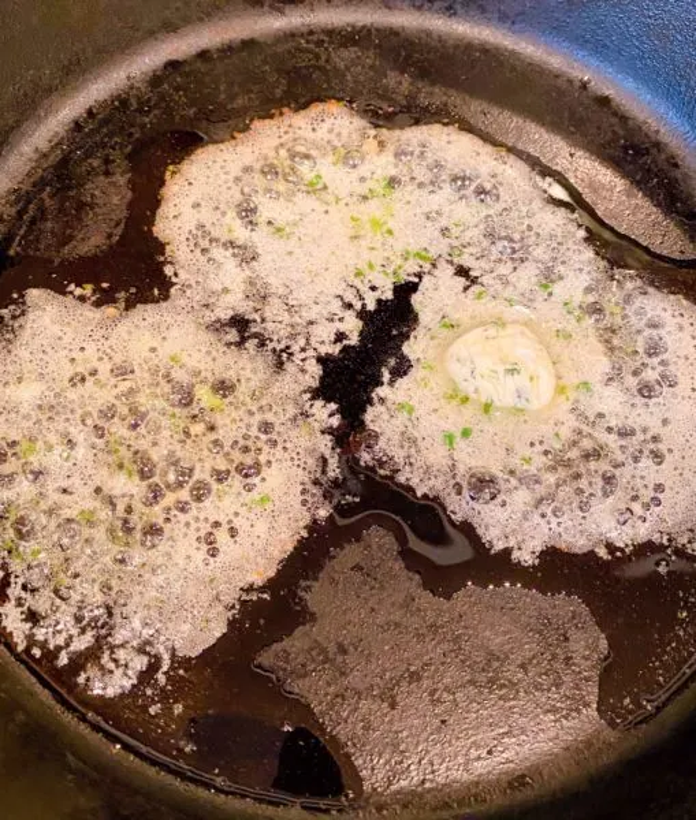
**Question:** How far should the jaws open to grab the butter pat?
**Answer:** around 2.2 cm

